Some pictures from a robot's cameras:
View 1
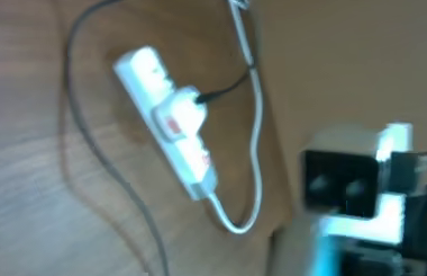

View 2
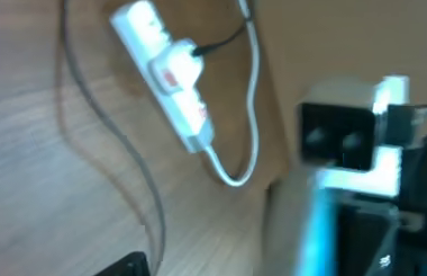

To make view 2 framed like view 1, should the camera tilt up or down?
Up
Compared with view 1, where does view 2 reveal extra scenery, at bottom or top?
Bottom
